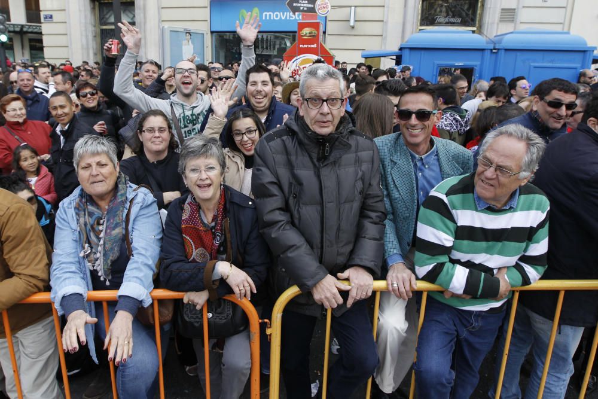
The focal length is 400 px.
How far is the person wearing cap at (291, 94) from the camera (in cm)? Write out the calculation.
Edges: (296, 81), (295, 107)
True size: about 32.2 cm
Size in pixels = sqrt((296 - 295)^2 + (107 - 81)^2) = 26 px
Depth = focal length * true size / size in pixels = 400 * 32.2 / 26 = 495.4 cm
